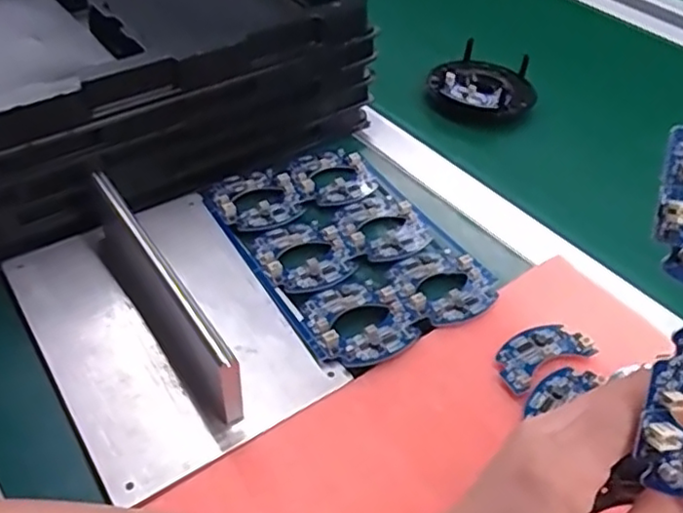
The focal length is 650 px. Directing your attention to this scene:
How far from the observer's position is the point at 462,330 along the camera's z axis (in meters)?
0.395

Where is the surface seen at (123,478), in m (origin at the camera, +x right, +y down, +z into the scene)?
(-0.107, 0.109, 0.318)

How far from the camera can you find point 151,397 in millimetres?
353

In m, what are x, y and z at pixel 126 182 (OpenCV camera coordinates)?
(-0.146, -0.050, 0.442)

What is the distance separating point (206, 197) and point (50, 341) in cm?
14.8

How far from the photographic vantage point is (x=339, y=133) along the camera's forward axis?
559 millimetres

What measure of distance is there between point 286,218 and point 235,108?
3.49 inches

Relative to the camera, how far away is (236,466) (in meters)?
0.326

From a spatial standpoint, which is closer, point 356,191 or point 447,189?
point 356,191

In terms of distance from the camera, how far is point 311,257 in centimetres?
43.1

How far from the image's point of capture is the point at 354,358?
0.371 meters

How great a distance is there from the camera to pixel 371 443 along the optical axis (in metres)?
0.341

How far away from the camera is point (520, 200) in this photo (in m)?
0.497

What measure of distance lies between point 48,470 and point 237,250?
0.558 feet

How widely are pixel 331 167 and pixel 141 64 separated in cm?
16.4

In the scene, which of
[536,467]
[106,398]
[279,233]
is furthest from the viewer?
[279,233]

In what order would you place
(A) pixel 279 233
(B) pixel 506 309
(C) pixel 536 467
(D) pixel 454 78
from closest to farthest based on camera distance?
(C) pixel 536 467 < (B) pixel 506 309 < (A) pixel 279 233 < (D) pixel 454 78

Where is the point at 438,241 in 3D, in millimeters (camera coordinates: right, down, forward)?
(70, -11, 461)

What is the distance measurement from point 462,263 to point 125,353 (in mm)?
221

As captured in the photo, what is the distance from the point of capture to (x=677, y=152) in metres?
0.192

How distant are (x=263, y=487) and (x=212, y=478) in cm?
2.6

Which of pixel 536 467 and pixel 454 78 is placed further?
pixel 454 78
